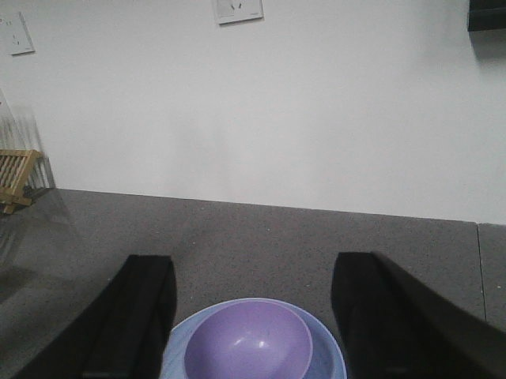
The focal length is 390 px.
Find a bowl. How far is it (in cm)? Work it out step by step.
Location: (254, 339)
Opposite edges: (190, 339), (311, 339)
Apparent size = 311 - 190 = 121 px
True size ~ 13.3 cm
Depth = focal length * true size / apparent size = 390 * 13.3 / 121 = 42.9 cm
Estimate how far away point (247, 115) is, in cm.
74.1
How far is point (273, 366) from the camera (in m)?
0.44
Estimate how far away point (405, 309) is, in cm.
8.9
